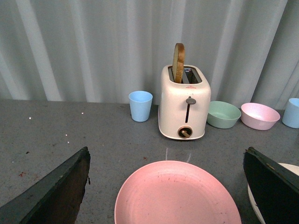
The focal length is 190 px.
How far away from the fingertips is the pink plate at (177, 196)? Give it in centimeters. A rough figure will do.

34

